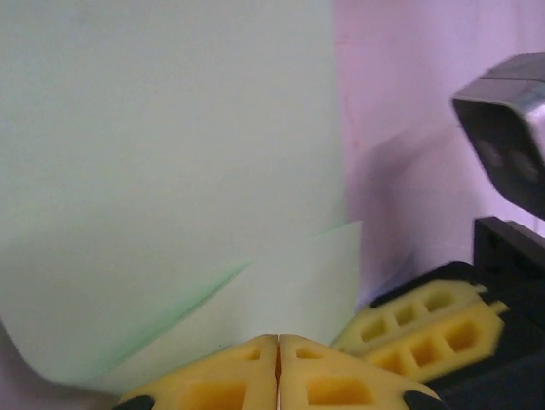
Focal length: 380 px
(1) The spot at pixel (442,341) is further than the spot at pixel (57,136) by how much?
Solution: 44 mm
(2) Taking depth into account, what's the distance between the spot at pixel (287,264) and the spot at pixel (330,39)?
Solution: 72 mm
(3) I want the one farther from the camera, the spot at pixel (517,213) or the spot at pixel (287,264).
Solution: The spot at pixel (517,213)
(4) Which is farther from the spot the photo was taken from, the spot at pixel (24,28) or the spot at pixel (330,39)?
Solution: The spot at pixel (330,39)
